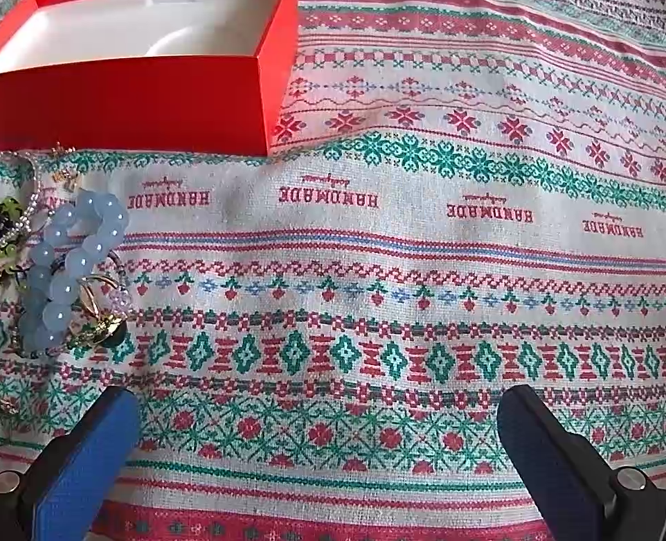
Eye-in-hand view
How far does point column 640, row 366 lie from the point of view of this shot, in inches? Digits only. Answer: 5.9
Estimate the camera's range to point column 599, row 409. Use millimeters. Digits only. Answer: 140
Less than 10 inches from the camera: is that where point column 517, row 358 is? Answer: Yes.
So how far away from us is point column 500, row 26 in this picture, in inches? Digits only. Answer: 9.2
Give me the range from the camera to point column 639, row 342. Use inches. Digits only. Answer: 6.2
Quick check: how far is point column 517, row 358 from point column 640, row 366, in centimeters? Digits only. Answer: 6.8
